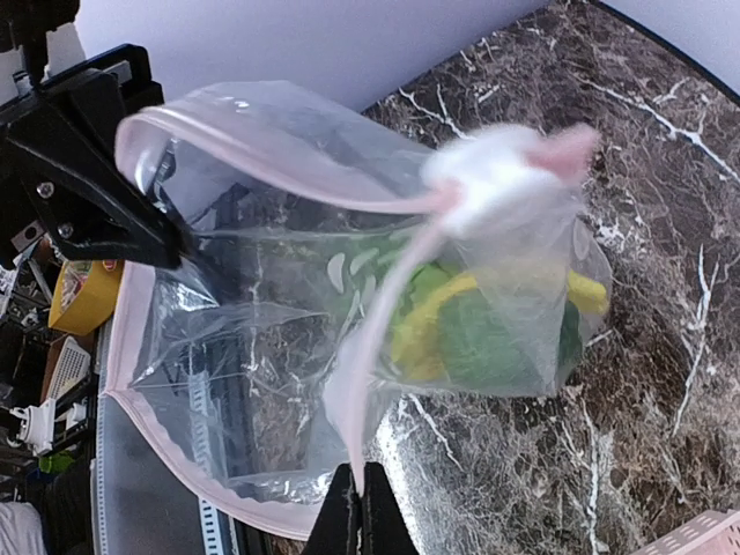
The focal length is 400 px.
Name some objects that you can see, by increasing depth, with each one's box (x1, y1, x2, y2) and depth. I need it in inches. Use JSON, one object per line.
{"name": "yellow container", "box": [49, 261, 124, 335], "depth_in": 29.9}
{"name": "white plastic basket", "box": [46, 336, 91, 400], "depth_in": 46.9}

